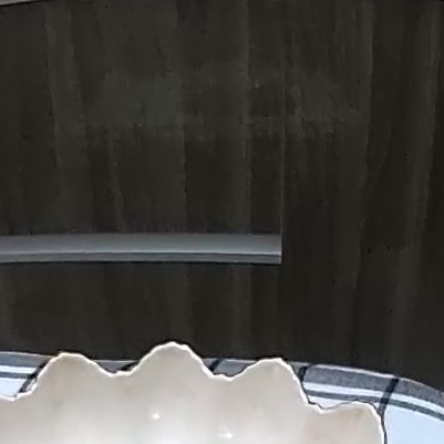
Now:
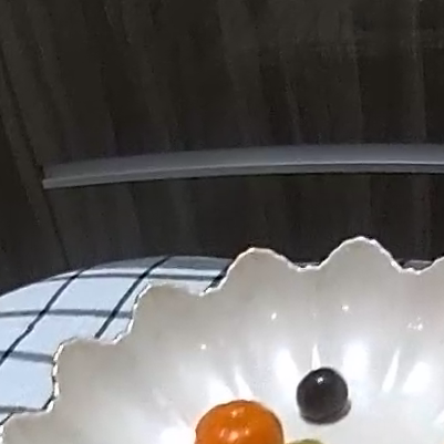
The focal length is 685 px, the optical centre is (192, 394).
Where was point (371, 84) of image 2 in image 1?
[197, 173]
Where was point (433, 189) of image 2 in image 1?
[253, 278]
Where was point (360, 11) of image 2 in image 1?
[192, 100]
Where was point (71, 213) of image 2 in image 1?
out of view
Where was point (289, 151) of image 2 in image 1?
[112, 238]
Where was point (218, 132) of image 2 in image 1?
[43, 217]
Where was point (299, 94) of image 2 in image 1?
[125, 182]
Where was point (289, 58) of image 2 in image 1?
[117, 145]
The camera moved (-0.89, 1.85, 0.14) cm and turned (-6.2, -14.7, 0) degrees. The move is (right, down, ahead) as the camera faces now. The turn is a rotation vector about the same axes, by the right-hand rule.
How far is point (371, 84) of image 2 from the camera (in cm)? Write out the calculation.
In image 1: (197, 173)
Lens distortion: too large to triangulate
Depth by eye ≈ 72.7 cm
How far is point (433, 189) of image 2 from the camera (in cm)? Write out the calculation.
In image 1: (253, 278)
Lens distortion: too large to triangulate
Depth by eye ≈ 78.9 cm
